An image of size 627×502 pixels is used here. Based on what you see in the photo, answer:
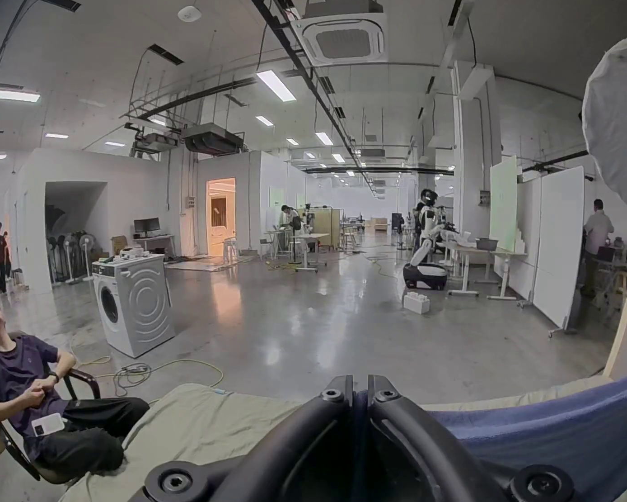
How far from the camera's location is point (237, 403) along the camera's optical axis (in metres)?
0.86

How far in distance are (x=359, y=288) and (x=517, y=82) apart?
6922 millimetres

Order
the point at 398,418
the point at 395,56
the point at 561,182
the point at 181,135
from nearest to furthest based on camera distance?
the point at 398,418 → the point at 561,182 → the point at 395,56 → the point at 181,135

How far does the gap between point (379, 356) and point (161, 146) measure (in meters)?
7.48

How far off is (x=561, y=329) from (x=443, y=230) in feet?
7.61

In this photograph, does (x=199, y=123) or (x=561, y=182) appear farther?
(x=199, y=123)

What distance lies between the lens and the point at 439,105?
18.126ft

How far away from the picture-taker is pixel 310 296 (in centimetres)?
374.8

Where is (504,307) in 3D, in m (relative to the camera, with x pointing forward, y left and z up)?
(2.718, -2.516, -0.739)

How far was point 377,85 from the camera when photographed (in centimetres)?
582.2

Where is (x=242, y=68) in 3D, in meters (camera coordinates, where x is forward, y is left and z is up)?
(4.633, 1.694, 3.922)

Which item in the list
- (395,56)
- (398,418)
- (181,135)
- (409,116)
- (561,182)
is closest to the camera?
(398,418)

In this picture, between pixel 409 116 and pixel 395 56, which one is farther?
pixel 409 116

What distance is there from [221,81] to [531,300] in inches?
291.04

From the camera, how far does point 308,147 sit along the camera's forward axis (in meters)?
7.87

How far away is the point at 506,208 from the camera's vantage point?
3.11 m

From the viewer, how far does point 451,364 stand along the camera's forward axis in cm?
171.4

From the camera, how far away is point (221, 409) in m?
0.81

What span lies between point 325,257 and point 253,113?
4.77 meters

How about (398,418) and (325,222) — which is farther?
(325,222)

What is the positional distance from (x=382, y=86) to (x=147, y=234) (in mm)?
7381

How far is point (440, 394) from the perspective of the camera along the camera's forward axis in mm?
1375

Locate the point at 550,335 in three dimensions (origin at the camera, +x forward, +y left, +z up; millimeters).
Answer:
(1749, -2382, -852)
